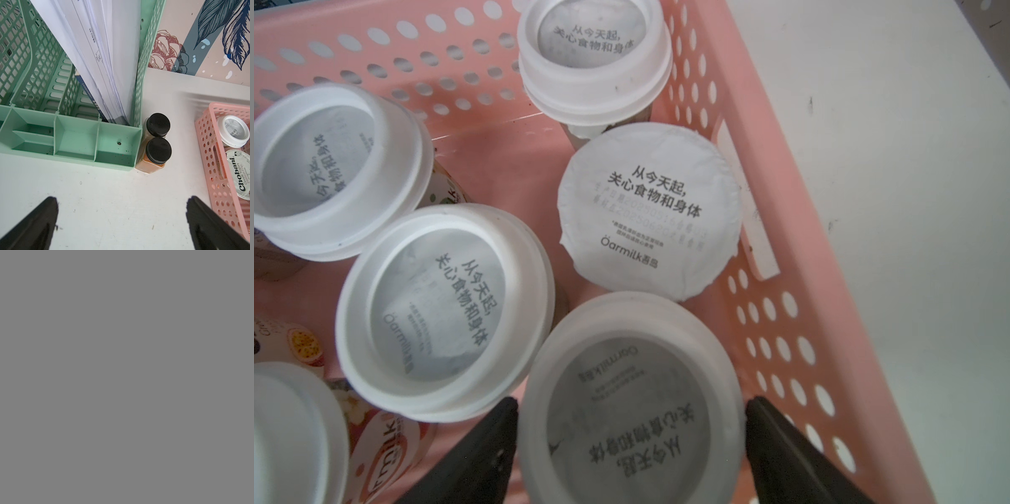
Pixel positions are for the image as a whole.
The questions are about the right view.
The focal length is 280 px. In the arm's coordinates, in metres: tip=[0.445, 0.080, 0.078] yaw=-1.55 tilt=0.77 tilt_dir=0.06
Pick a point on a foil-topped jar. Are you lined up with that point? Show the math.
Foil-topped jar: pixel (648, 209)
Where the gripper would land, going straight down: (635, 385)
Error right in the picture ~ 0.005 m
Error up in the picture ~ 0.068 m
Picture right, in the arm's axes = (cos(yaw), sin(yaw)) = (cos(-1.55), sin(-1.55)) = (0.021, -1.000)
Picture up, in the arm's axes = (-sin(yaw), cos(yaw)) = (1.000, 0.021)
Move = error right * picture right + error up * picture up = 0.005 * (0.021, -1.000) + 0.068 * (1.000, 0.021) = (0.068, -0.004) m
Goal = tip + move = (0.445, 0.080) + (0.068, -0.004) = (0.513, 0.076) m
Distance to move = sqrt(0.068**2 + (-0.004)**2) = 0.068 m
Lined up (within 0.02 m)? 0.068 >= 0.02, so no
